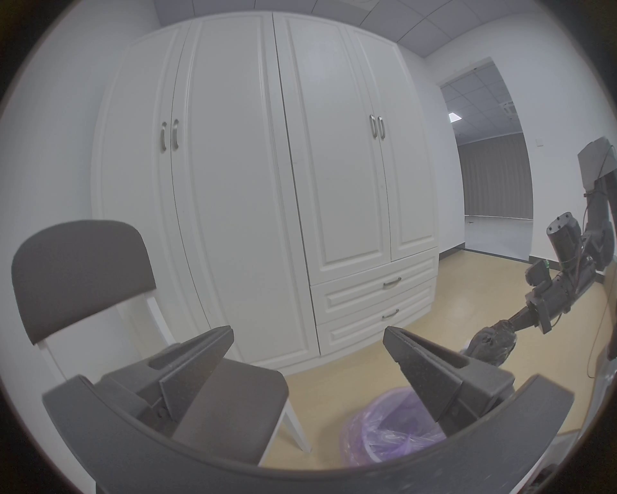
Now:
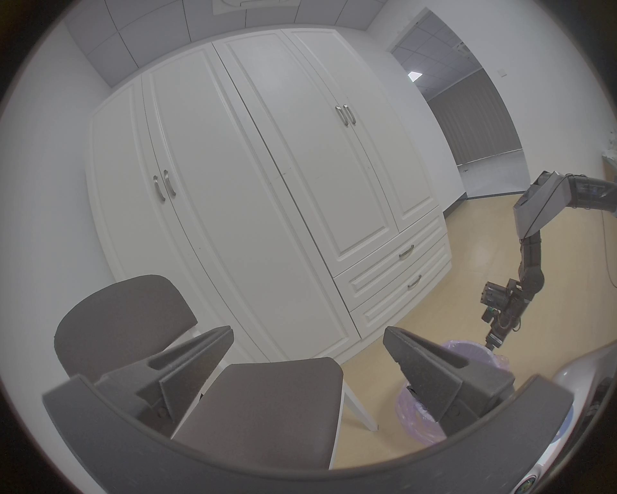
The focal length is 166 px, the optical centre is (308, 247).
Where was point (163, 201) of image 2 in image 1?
[163, 150]
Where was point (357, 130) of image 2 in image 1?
[383, 146]
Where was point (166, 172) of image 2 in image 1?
[177, 121]
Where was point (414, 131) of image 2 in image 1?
[435, 168]
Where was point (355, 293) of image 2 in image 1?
[328, 308]
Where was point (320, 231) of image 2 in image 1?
[312, 234]
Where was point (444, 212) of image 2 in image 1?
[440, 255]
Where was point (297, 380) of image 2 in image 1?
[238, 386]
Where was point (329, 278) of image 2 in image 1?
[307, 284]
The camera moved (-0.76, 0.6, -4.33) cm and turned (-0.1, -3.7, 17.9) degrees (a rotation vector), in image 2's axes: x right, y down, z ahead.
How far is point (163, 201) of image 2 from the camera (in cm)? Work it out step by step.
Same point in image 1: (163, 150)
Lens distortion: too large to triangulate
Depth by eye ≈ 46.4 cm
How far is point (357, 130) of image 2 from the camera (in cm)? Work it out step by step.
Same point in image 1: (383, 146)
Lens distortion: too large to triangulate
Depth by eye ≈ 64.3 cm
